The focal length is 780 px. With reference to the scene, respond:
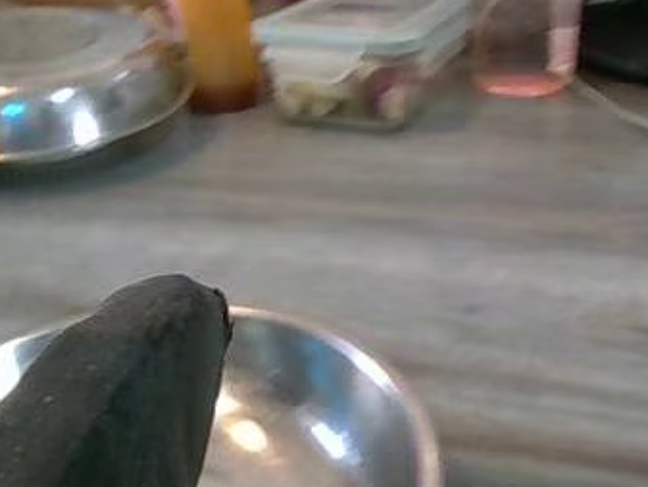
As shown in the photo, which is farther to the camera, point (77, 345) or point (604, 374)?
point (604, 374)

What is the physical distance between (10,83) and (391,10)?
232 millimetres

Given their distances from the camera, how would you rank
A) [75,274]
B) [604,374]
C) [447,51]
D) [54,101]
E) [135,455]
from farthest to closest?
[447,51] → [54,101] → [75,274] → [604,374] → [135,455]

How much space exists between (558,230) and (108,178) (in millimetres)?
248

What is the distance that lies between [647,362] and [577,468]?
2.49 inches

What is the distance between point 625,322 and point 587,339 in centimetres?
2.1

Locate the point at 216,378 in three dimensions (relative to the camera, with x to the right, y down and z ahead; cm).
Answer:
(-1.4, 1.7, 10.1)

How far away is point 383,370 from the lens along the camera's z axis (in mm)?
221

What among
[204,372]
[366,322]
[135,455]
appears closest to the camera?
[135,455]

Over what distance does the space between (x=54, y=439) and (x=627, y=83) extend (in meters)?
0.560

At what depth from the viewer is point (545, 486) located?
220 millimetres

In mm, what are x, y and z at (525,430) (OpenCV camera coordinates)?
(65, 60, 242)

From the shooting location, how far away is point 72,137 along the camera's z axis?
437 millimetres

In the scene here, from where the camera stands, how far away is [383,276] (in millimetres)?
335

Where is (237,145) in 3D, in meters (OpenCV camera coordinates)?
(-0.051, -0.059, 0.485)

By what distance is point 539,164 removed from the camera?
0.434m

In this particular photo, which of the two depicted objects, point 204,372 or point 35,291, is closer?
point 204,372

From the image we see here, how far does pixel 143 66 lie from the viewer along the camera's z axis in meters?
0.469

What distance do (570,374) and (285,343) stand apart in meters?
0.102

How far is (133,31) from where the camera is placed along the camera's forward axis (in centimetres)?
49.3

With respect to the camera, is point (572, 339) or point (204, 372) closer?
point (204, 372)

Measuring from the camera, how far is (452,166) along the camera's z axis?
1.439 ft

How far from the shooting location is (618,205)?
0.381 metres
